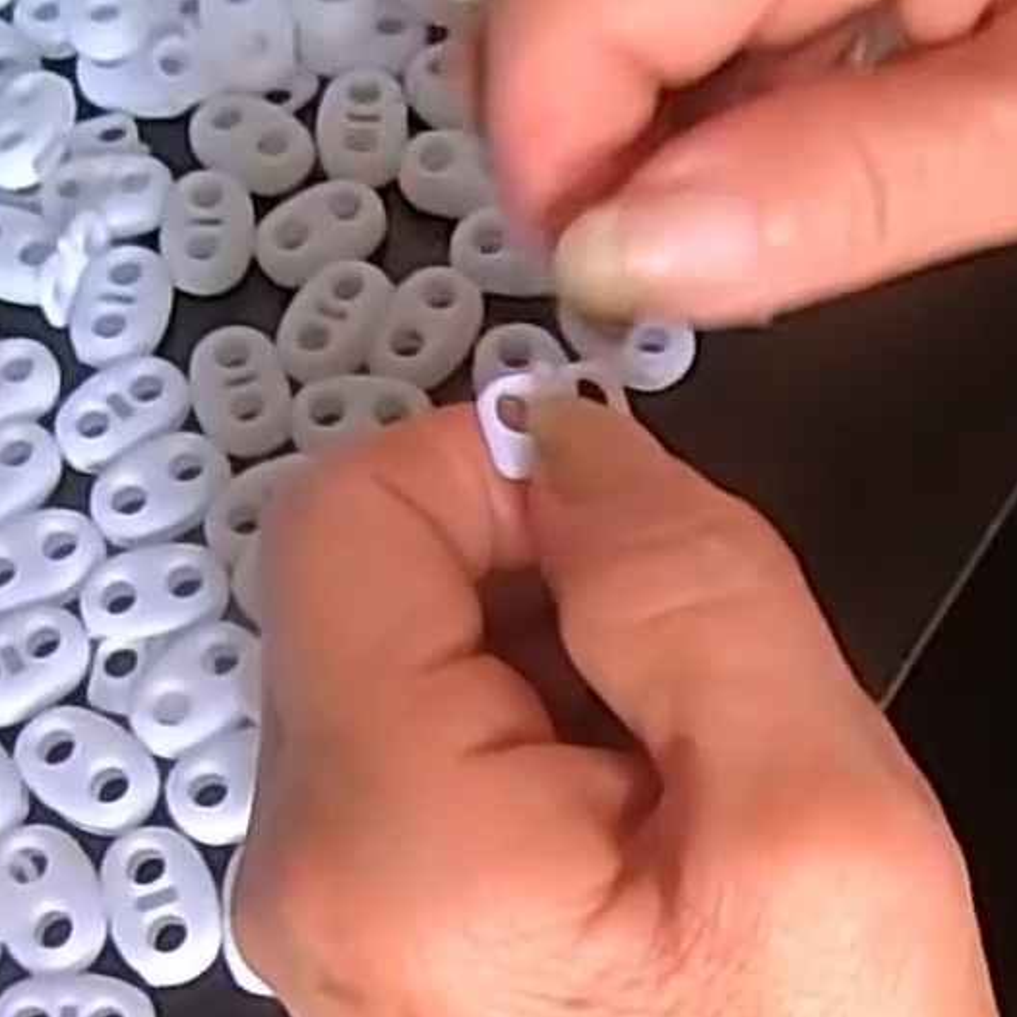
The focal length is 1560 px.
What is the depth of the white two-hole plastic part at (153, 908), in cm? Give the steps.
Edges: (159, 826), (159, 988)
True span: about 2.3 cm
Span in pixels = 988 - 826 = 162 px
Depth = focal length * true span / span in pixels = 1560 * 2.3 / 162 = 22.1 cm
